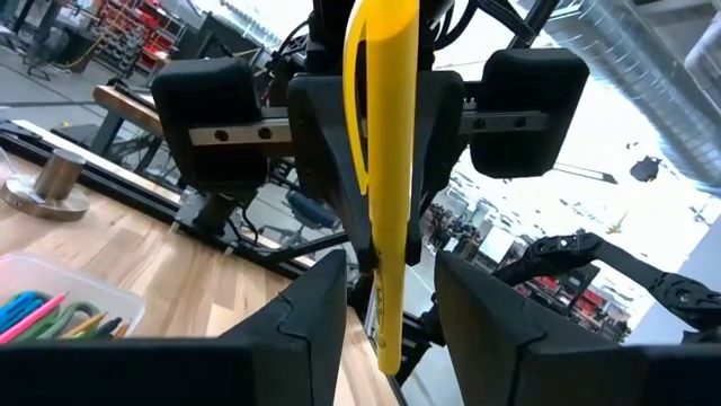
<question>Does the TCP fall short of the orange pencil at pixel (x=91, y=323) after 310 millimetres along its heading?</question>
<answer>Nope</answer>
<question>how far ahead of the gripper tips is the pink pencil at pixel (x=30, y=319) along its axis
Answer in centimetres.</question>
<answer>16.4 centimetres from the fingertips.</answer>
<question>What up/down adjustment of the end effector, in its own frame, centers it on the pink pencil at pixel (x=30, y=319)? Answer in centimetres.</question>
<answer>Move 14.4 centimetres down.</answer>
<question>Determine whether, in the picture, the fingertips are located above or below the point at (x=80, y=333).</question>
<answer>In the picture, the fingertips are above the point at (x=80, y=333).</answer>
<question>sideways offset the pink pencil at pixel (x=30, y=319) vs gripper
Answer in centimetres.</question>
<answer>It's 29.9 centimetres left.</answer>
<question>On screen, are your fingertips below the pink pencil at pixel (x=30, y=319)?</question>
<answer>Nope.</answer>
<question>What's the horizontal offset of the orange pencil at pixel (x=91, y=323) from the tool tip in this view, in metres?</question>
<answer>Around 0.270 metres left.</answer>
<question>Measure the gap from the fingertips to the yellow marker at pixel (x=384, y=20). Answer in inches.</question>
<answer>I estimate 2.6 inches.</answer>
